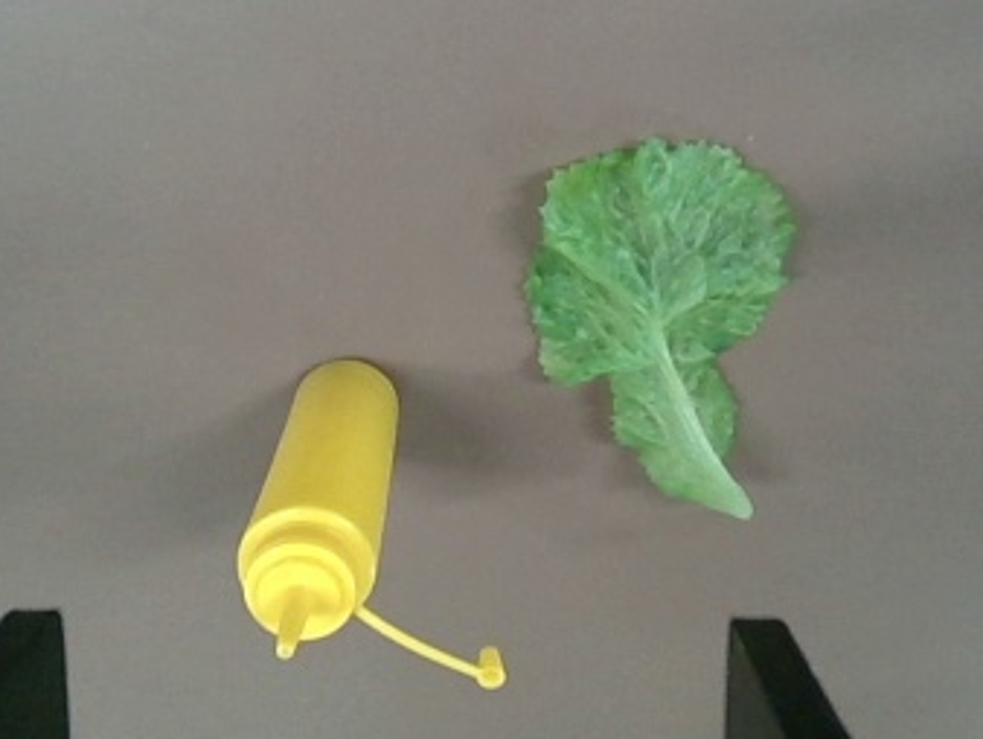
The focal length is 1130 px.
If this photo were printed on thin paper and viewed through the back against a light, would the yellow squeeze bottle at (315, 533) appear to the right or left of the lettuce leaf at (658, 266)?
Right

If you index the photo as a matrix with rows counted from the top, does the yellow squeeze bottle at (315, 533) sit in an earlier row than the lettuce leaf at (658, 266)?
No

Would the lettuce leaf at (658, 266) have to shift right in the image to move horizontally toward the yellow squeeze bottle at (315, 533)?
No

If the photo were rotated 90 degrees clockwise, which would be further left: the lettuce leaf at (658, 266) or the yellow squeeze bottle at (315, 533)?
The yellow squeeze bottle

